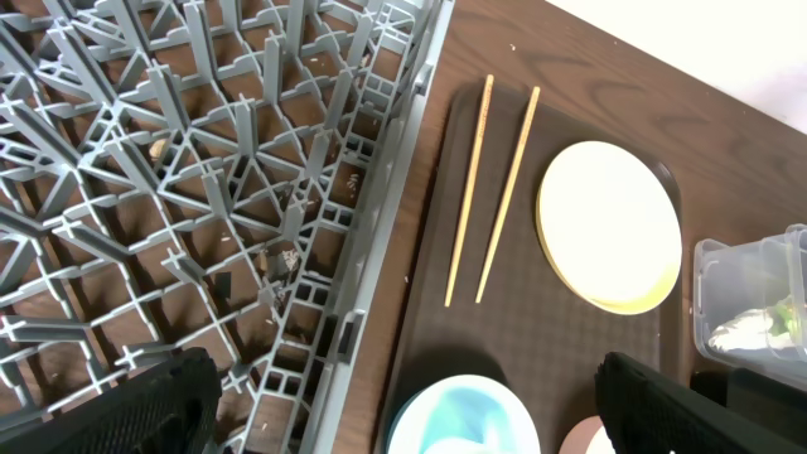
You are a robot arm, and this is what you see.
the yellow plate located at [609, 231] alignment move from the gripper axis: 219 millimetres right, then 126 millimetres down
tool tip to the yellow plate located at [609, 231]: 410 millimetres
